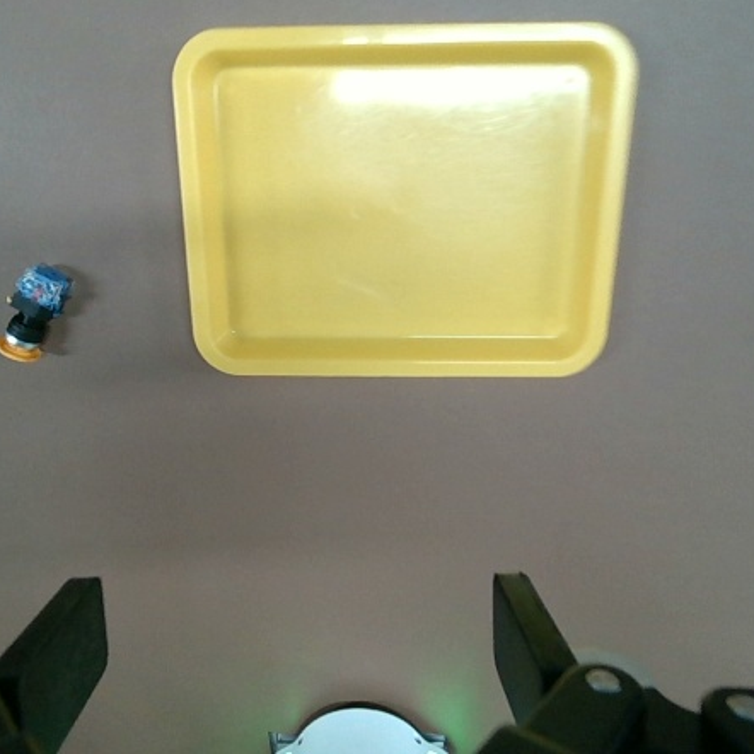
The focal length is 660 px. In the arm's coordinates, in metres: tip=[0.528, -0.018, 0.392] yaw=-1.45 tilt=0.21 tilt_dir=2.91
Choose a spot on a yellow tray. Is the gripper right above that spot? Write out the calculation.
Yellow tray: pixel (401, 190)
Spot straight below the gripper: (360, 271)
Gap right in the picture ≈ 0.032 m
Gap up in the picture ≈ 0.065 m
Picture right, in the arm's axes = (cos(yaw), sin(yaw)) = (cos(-1.45), sin(-1.45)) = (0.121, -0.993)
Picture up, in the arm's axes = (-sin(yaw), cos(yaw)) = (0.993, 0.121)
Move = gap right × picture right + gap up × picture up = 0.032 × (0.121, -0.993) + 0.065 × (0.993, 0.121) = (0.068, -0.024) m
New position = tip + move = (0.528, -0.018) + (0.068, -0.024) = (0.596, -0.042) m
Length of the move = √(0.068² + (-0.024)²) = 0.072 m
Lined up (within 0.02 m)? 0.072 ≥ 0.02, so no
